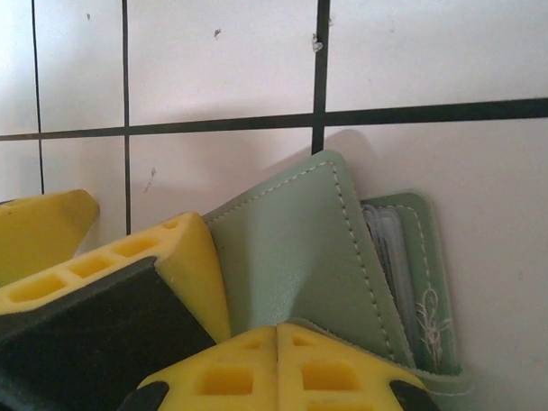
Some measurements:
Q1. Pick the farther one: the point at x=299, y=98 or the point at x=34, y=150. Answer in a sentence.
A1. The point at x=34, y=150, it's more distant.

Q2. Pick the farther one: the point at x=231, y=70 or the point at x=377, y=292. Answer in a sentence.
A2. The point at x=231, y=70, it's more distant.

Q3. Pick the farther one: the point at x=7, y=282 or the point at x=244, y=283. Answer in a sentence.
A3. The point at x=7, y=282, it's more distant.

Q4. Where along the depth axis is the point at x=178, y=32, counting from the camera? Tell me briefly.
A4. 5.3 in.

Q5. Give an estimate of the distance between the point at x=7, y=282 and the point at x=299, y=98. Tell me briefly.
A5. About 5.9 in.

